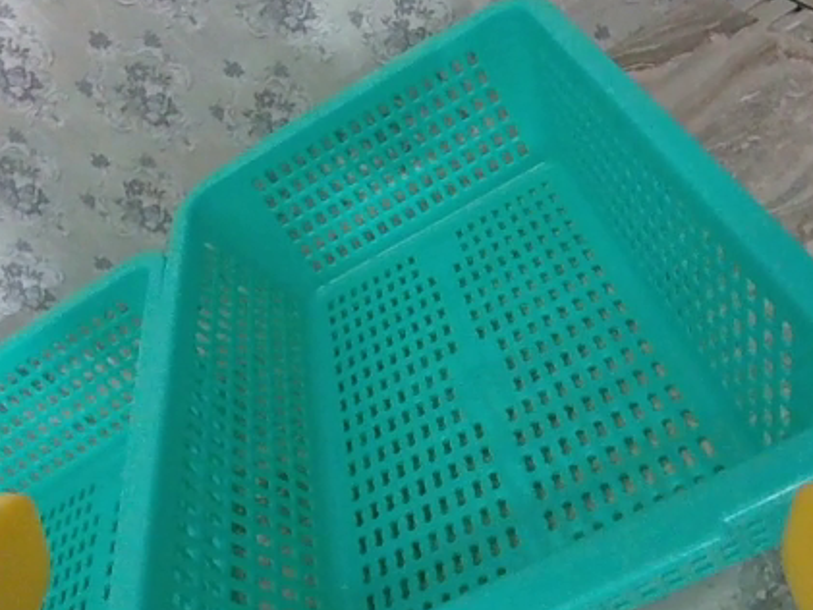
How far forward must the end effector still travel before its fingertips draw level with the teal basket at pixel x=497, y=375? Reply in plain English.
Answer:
The forward offset of the teal basket at pixel x=497, y=375 from the gripper's fingertips along the approach axis is 25.6 cm.
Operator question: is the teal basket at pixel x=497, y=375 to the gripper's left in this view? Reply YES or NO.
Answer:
NO
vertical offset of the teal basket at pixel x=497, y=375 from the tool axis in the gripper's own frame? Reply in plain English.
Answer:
The up/down offset of the teal basket at pixel x=497, y=375 from the tool axis, in gripper coordinates, is 15.8 cm down.
